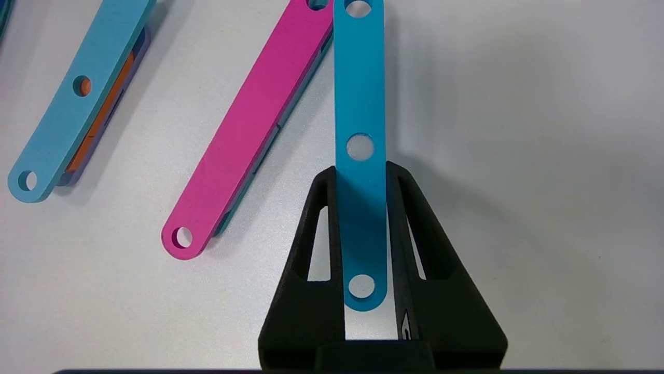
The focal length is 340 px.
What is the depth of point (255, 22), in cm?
14.8
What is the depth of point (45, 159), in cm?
15.1
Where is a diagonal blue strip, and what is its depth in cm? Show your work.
Position in the image: (359, 99)
Endpoints: (335, 155), (386, 155)
Apparent span = 386 - 335 = 51 px
Physical span ≈ 1.8 cm
Depth = focal length × physical span / apparent span = 340 × 1.8 / 51 = 12.0 cm
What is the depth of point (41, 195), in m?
0.151
